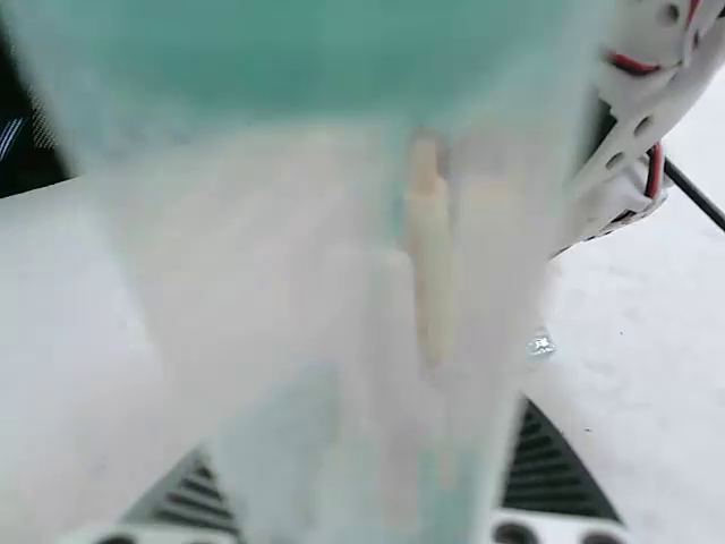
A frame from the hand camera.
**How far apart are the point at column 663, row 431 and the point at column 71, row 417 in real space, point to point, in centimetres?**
about 27.6 centimetres

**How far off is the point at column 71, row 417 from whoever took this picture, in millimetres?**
about 263 millimetres

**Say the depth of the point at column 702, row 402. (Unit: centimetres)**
about 21.3 centimetres

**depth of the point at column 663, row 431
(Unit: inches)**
about 8.2 inches

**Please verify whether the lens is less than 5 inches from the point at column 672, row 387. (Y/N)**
N

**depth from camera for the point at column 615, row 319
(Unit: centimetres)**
about 24.9 centimetres

